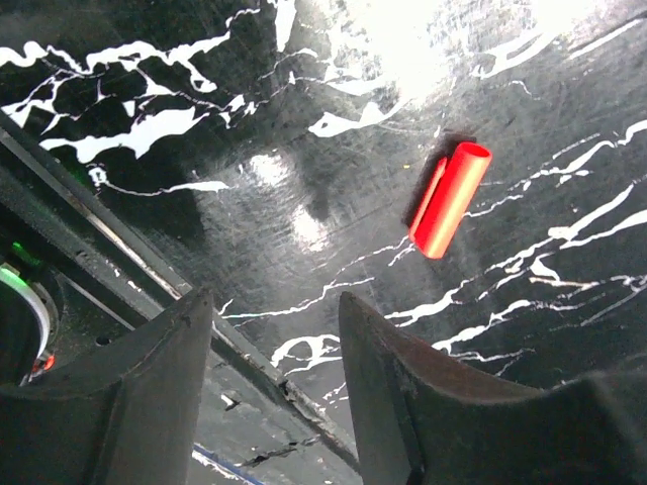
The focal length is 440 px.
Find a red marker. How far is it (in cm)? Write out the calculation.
Pixel: (458, 174)
Edge pixels: (420, 250), (473, 144)
Apparent size = √((473 − 420)² + (250 − 144)²) = 119 px
Physical size ≈ 4.0 cm
Distance = focal length × physical size ÷ apparent size = 440 × 4.0 ÷ 119 = 14.8 cm
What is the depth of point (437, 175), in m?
0.143
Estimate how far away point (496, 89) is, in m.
0.130
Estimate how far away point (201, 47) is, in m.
0.113
